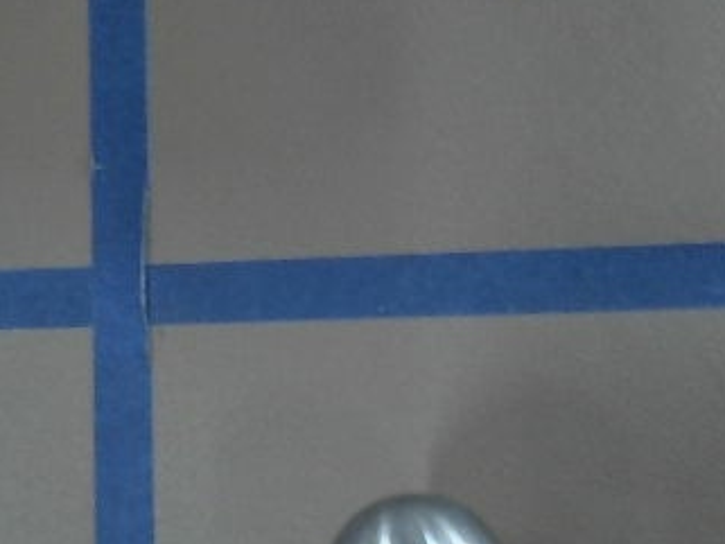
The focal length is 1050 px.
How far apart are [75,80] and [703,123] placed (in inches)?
3.94

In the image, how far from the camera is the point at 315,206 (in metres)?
0.168

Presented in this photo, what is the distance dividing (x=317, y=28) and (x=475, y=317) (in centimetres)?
5.3

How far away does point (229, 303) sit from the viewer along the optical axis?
16.9 centimetres

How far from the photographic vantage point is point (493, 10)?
16.8 cm

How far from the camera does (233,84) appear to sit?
172 mm

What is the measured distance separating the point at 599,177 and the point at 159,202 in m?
0.070

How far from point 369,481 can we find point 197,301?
40 millimetres

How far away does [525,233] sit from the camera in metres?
0.164

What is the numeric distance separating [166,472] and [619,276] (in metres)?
0.078

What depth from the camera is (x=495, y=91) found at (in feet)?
0.547

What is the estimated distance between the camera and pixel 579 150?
0.539 feet

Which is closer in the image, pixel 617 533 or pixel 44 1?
pixel 617 533

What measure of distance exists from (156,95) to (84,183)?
0.019m

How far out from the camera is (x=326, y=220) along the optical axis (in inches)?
6.61

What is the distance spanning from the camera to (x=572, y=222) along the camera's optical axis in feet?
0.536

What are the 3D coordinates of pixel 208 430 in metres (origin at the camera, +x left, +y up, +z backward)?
(0.025, -0.025, -0.167)

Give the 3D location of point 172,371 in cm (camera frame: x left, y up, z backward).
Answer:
(3.1, -1.6, -16.9)

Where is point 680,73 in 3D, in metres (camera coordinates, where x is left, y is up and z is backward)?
(-0.048, 0.030, -0.163)
